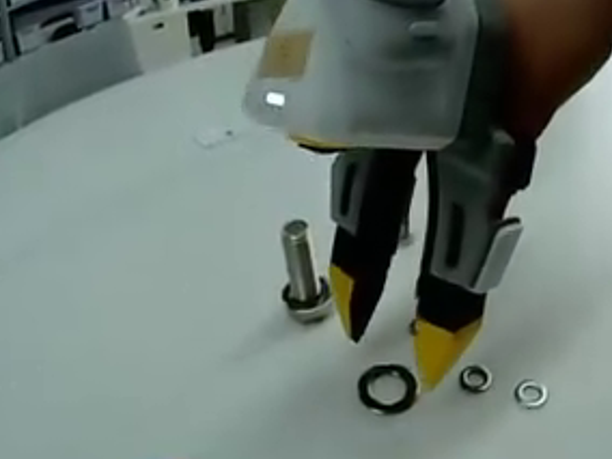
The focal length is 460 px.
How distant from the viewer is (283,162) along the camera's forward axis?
0.512 metres

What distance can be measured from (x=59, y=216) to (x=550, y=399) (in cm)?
52.7

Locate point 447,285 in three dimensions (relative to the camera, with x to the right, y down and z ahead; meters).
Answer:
(0.061, 0.024, 0.189)

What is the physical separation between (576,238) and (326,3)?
328 millimetres

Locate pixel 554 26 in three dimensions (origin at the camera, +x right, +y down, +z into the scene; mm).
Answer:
(91, -83, 146)

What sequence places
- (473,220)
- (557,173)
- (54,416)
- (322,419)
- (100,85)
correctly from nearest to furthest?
(473,220), (322,419), (54,416), (557,173), (100,85)

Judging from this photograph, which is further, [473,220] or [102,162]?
[102,162]

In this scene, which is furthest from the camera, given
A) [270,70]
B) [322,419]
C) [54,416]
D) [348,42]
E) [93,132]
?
[93,132]

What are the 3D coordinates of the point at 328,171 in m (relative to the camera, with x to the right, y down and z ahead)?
(0.023, -0.061, 0.482)

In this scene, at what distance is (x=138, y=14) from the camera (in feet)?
9.299

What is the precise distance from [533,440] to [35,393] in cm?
33.4

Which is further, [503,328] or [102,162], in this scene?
[102,162]

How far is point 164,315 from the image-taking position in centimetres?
32.8

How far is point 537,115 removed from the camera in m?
0.160

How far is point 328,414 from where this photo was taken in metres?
0.242

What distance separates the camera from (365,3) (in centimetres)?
10.8

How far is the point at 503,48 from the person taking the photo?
142 millimetres

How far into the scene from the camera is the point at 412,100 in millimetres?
128

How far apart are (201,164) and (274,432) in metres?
0.370

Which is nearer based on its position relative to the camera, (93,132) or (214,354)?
(214,354)

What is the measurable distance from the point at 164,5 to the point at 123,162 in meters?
2.729

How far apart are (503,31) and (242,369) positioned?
0.776 feet

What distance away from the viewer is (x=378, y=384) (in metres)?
0.254
